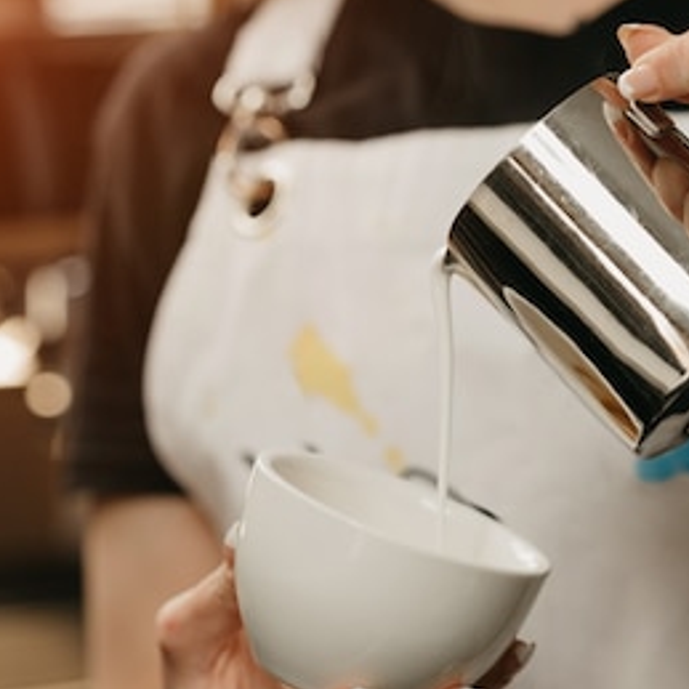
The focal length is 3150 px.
Input: If I drew a straight line from the white ceramic cup @ [373, 581] to the stainless steel milk pitcher @ [631, 267], how long would it be? Answer in centimetres. No need to be exact.
Output: 12
Input: If I drew a straight line from the surface at [424, 405] to the surface at [283, 65], how long would it be? Answer in centimetres. No need to be exact.
Output: 15
Input: If I drew a straight line from the surface at [144, 371] to the surface at [472, 152], how long would it be? Answer in centimetres. No need to be exact.
Output: 16
Input: Report the depth value at the surface at [144, 371]. Answer in centimetres. No need to be exact.
Output: 117
